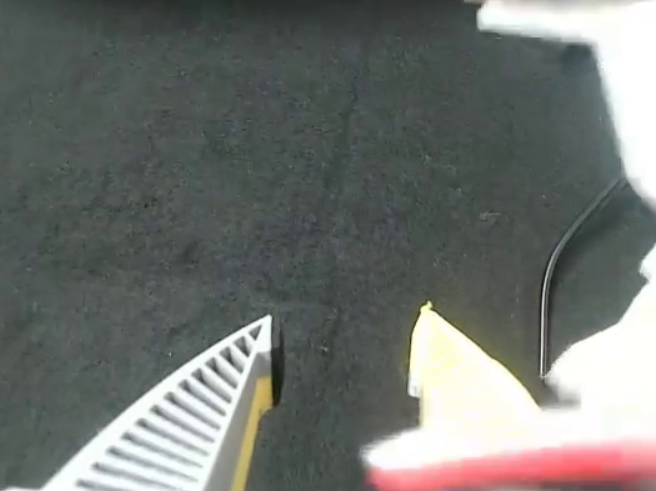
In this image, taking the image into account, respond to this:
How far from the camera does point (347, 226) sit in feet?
0.78

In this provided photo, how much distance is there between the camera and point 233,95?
0.29m

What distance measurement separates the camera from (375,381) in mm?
198

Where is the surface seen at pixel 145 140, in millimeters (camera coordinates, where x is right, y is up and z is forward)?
(-91, 52, 279)

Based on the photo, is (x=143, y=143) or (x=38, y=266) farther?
(x=143, y=143)

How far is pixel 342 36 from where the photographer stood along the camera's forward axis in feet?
1.03

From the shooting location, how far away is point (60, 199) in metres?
0.26

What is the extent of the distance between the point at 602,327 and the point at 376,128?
0.427 ft

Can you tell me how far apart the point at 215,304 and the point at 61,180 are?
10.9cm

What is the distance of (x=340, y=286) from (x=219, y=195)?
7.4 centimetres

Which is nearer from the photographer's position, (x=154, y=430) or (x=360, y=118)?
(x=154, y=430)

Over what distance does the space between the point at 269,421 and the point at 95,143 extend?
17.2 cm

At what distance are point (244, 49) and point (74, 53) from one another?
104 millimetres

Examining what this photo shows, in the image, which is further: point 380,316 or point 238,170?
point 238,170

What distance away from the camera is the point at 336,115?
10.94 inches

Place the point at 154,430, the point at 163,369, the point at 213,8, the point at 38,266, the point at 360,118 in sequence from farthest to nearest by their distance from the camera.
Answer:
the point at 213,8 > the point at 360,118 > the point at 38,266 > the point at 163,369 > the point at 154,430

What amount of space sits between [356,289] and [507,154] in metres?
0.10

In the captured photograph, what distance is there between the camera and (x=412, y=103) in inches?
10.95

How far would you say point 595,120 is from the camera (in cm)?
26.1

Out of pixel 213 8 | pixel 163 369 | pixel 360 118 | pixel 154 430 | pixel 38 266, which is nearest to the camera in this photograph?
pixel 154 430

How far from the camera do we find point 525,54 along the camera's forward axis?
0.953 feet

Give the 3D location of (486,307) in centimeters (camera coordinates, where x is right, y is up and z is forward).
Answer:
(5.8, -2.3, 21.2)

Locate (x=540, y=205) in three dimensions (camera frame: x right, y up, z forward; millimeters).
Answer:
(87, 17, 237)
